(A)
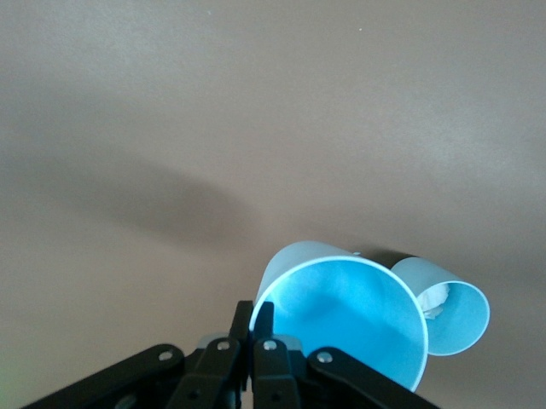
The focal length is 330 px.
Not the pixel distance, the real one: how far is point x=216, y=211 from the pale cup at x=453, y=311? About 10 inches
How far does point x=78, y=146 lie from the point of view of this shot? About 13 inches
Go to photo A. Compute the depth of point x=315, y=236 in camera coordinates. About 14 inches
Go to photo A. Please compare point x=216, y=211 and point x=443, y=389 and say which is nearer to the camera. Point x=216, y=211
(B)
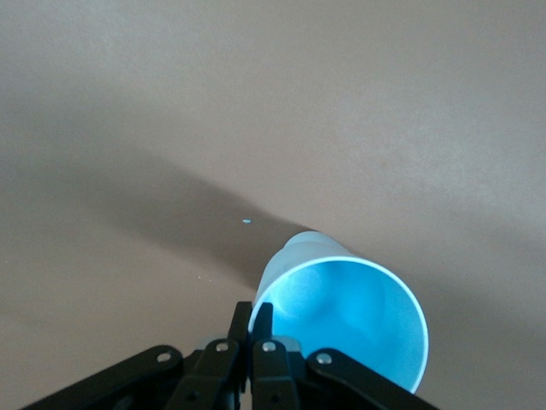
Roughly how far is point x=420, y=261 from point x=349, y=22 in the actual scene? About 9 inches
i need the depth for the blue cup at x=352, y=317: About 8 inches
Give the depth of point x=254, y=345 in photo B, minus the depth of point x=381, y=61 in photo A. -8 inches
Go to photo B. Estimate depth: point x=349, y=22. About 11 inches
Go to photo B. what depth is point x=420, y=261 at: About 13 inches
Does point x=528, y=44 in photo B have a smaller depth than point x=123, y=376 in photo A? No
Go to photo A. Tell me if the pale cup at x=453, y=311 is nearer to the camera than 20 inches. Yes
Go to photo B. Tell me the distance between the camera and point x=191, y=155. About 12 inches
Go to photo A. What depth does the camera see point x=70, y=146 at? About 13 inches
